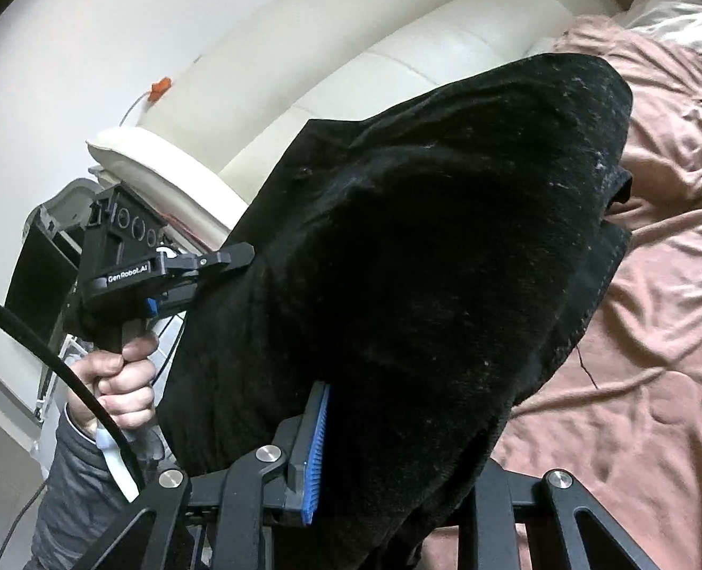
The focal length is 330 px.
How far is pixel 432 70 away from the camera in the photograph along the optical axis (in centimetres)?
53.2

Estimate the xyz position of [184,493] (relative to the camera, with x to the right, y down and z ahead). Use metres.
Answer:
(-0.040, 0.047, 0.060)

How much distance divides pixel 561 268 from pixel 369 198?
62 millimetres

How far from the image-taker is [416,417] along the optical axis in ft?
0.247

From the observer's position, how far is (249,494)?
0.203ft

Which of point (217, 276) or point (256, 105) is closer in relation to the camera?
point (217, 276)

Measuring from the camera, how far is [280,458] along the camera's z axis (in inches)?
2.92

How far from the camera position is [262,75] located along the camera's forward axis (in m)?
0.524

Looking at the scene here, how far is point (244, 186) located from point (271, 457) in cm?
54.4

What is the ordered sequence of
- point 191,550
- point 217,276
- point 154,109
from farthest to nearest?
1. point 154,109
2. point 217,276
3. point 191,550

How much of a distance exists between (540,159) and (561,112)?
0.053 feet

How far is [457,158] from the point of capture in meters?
0.086

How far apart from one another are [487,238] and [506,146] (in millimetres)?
27

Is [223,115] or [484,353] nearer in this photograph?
[484,353]

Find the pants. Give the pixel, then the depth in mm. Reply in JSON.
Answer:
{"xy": [448, 249], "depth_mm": 82}

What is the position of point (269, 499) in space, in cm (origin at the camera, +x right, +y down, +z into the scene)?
(-1.9, 4.8, 6.4)

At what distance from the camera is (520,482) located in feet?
0.218

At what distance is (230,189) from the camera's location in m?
0.551
